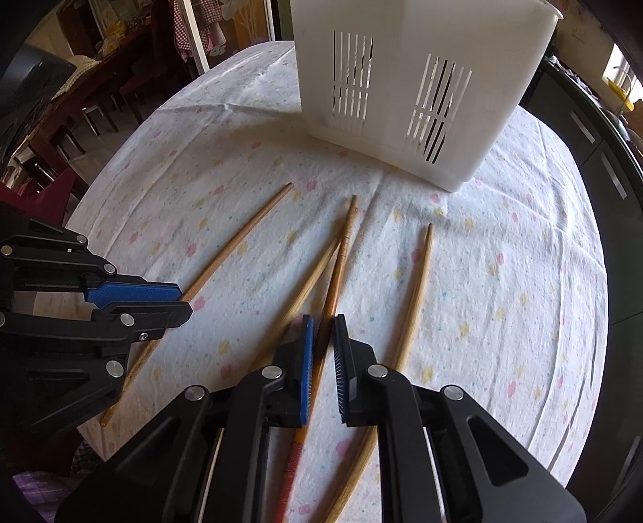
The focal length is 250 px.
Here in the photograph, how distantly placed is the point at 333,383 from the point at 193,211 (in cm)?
14.5

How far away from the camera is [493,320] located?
0.126 meters

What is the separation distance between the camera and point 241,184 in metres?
0.166

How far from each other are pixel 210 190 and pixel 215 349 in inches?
4.48

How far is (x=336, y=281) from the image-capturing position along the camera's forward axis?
136mm

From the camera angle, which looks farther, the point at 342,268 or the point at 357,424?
the point at 342,268

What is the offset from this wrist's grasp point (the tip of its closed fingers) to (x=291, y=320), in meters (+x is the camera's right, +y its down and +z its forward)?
(-0.016, -0.007, 0.001)

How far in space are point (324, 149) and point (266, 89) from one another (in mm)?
132

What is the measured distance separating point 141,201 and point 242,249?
11.5cm

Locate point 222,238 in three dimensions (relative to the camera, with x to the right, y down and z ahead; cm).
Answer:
(-6.2, -1.8, 15.0)

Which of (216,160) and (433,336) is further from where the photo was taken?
(216,160)

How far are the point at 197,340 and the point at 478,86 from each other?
207 mm

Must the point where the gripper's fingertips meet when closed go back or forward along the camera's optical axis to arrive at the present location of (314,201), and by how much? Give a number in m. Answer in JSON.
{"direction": "forward", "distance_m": 0.028}

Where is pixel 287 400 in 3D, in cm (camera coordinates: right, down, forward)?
(-1.0, 4.3, 7.1)

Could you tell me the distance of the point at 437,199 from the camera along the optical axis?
0.514 feet

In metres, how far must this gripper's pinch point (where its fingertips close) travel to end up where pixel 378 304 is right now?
0.035

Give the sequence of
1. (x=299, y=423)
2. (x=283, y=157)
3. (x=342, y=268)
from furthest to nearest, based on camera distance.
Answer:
(x=283, y=157) > (x=342, y=268) > (x=299, y=423)

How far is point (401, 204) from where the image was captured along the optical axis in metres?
0.153

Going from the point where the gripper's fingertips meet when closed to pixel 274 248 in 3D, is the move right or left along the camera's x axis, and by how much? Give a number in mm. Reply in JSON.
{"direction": "left", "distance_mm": 28}

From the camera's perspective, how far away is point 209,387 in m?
0.117

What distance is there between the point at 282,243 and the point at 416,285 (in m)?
0.083

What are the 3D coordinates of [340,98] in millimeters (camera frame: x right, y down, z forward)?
(14, -110, 136)

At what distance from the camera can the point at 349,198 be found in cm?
15.7

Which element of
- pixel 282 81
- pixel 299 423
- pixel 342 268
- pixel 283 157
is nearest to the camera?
pixel 299 423

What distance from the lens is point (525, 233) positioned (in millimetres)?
146

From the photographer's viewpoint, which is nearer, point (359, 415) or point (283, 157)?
point (359, 415)

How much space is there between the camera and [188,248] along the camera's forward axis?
0.487 ft
